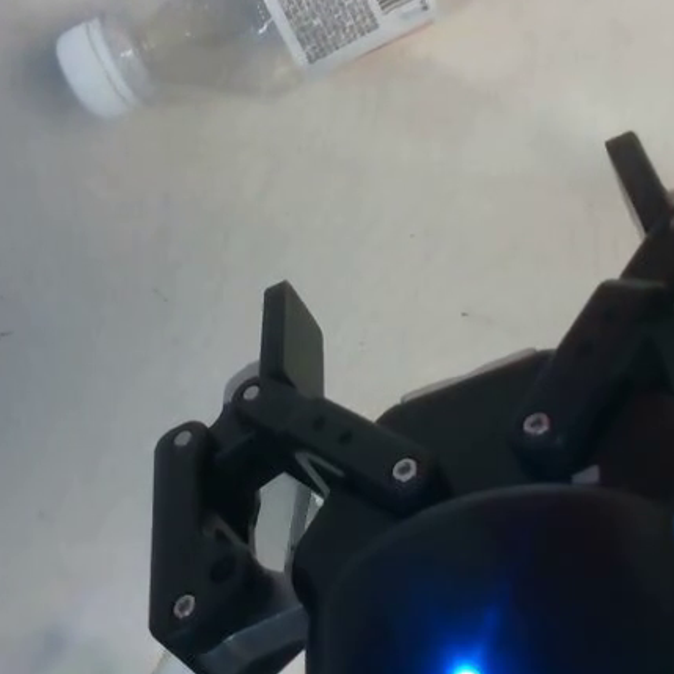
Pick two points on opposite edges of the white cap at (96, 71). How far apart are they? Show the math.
True size ≈ 1.8 cm
Edge pixels: (69, 84), (116, 62)
Size in pixels = √((116 - 69)² + (84 - 62)²) = 52 px
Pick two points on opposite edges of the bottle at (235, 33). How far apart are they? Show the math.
True size ≈ 12.5 cm
Edge pixels: (58, 61), (432, 4)
Size in pixels = √((432 - 58)² + (61 - 4)²) = 378 px
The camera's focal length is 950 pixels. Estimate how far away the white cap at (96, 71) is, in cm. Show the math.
Depth = focal length × true size / size in pixels = 950 × 1.8 / 52 = 32.9 cm
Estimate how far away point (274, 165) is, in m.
0.405
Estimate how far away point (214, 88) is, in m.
0.377
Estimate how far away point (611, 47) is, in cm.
39.5
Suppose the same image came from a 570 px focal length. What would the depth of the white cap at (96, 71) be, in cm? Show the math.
Depth = focal length × true size / size in pixels = 570 × 1.8 / 52 = 19.7 cm
